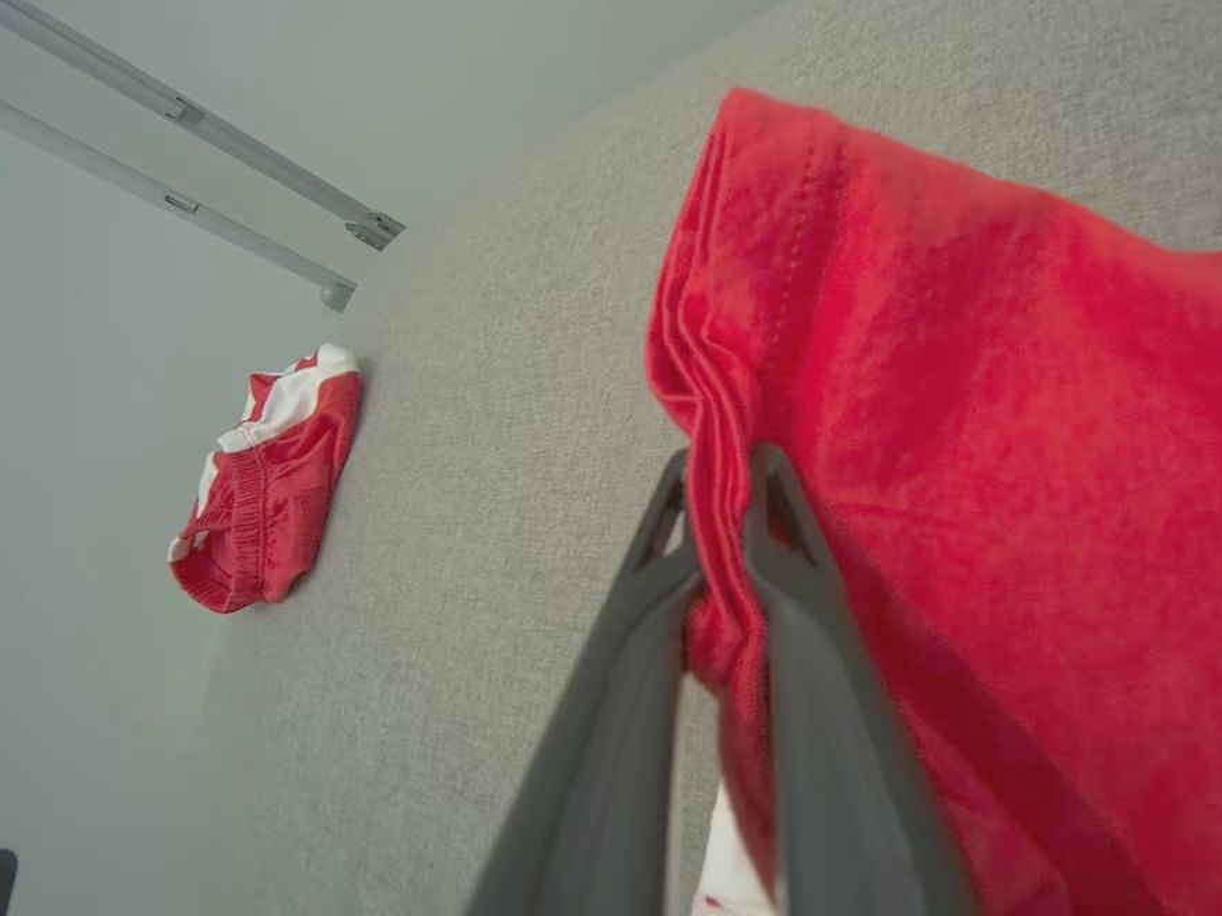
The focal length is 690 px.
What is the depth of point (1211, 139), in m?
0.177
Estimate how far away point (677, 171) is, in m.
0.330
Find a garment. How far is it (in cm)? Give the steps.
Pixel: (245, 547)
Edge pixels: (216, 612), (331, 345)
Apparent size = sqrt((331 - 216)^2 + (612 - 345)^2) = 291 px
Actual size: about 18.3 cm
Depth = focal length * actual size / apparent size = 690 * 18.3 / 291 = 43.4 cm
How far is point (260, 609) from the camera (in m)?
0.426
